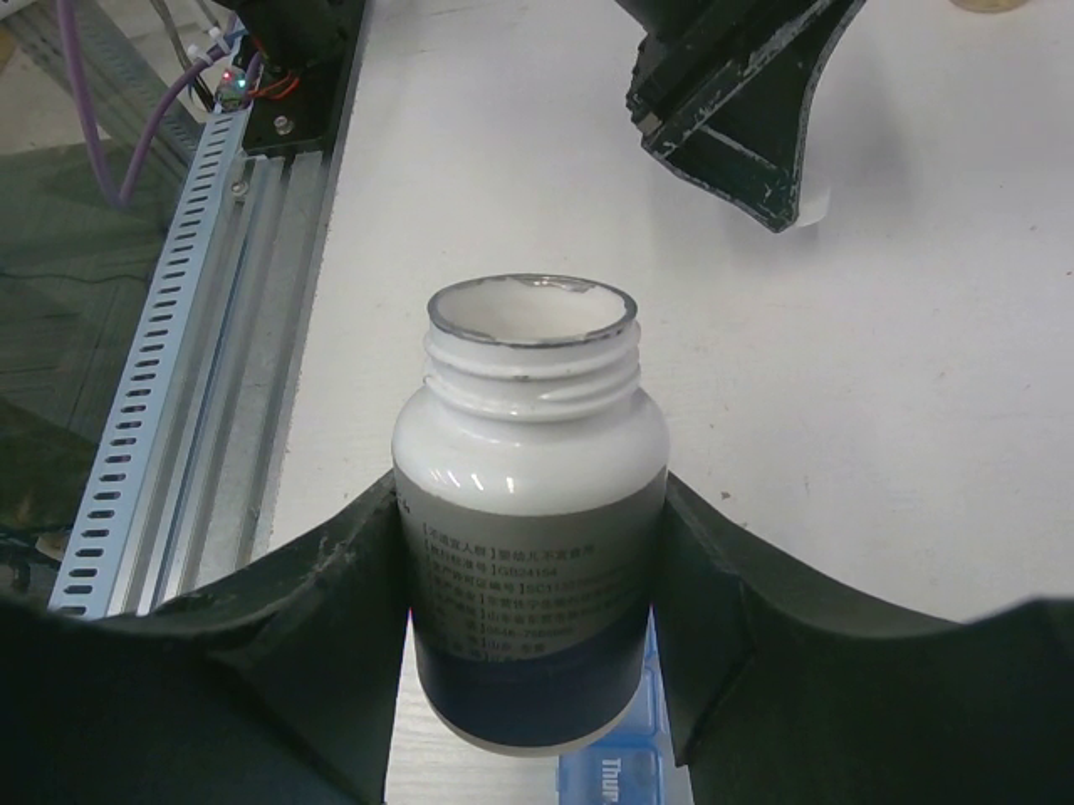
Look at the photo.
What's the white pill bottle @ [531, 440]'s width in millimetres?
45
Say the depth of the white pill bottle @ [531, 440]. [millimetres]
102
